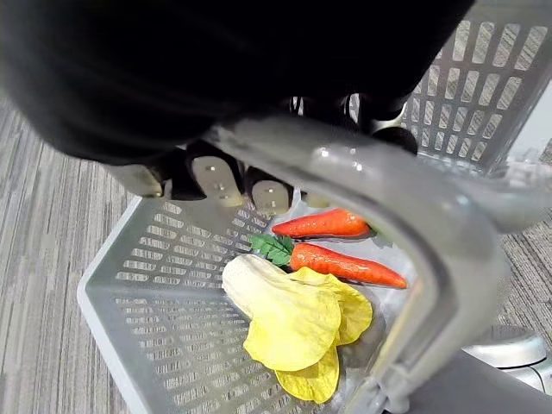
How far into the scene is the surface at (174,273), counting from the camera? 29.5 cm
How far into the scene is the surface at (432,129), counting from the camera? 27.3 cm
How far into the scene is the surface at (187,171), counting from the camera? 9.0 cm
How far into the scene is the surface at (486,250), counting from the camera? 5.0 cm
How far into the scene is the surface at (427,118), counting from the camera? 27.1 cm
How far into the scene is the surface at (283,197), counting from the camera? 9.1 cm
